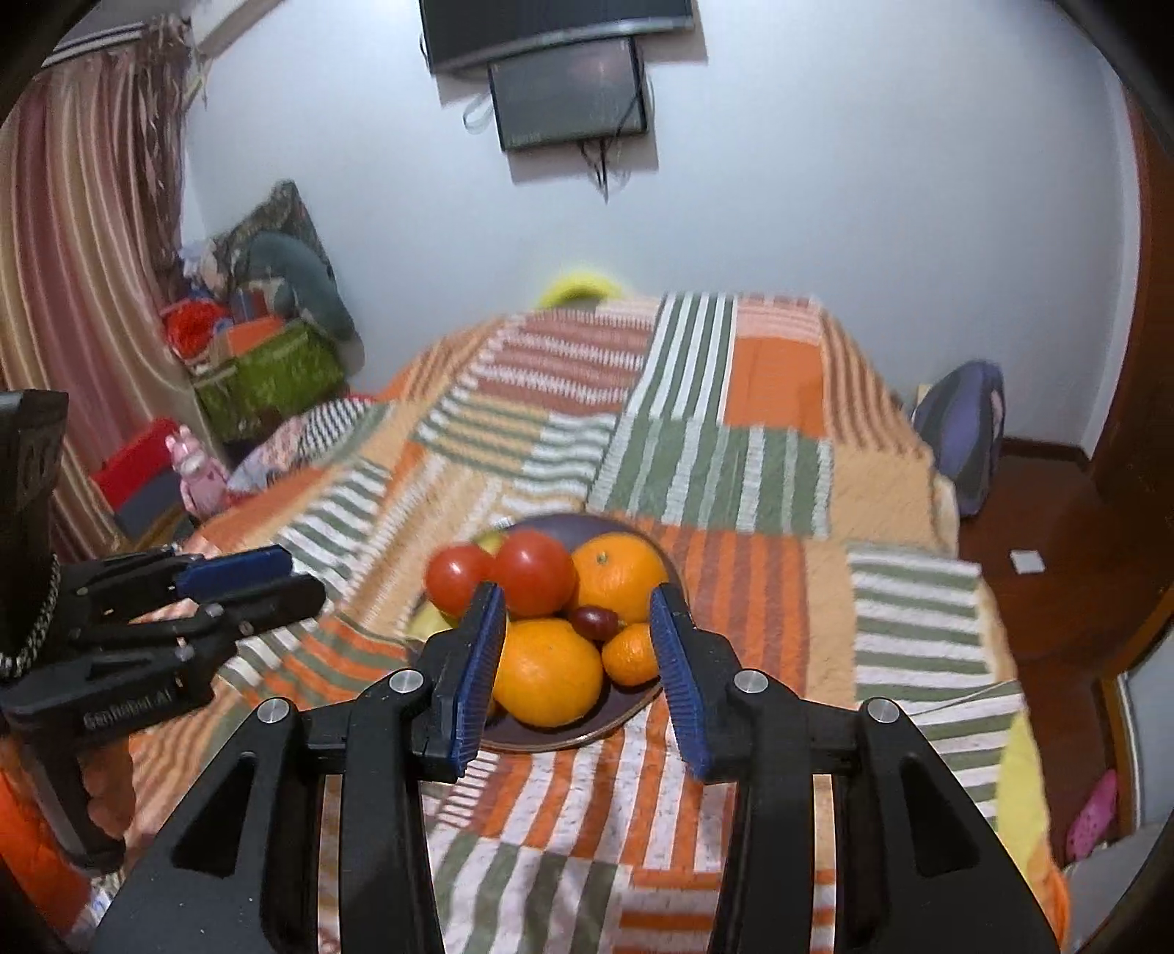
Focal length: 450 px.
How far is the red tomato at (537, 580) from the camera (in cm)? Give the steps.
Actual size ≈ 5.2 cm
Edges: (513, 532), (554, 612)
Apparent size = √((554 - 513)² + (612 - 532)²) = 90 px
Depth = focal length × actual size / apparent size = 450 × 5.2 / 90 = 26.0 cm
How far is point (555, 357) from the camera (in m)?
0.562
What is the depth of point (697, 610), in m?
0.286
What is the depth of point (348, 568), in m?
0.376
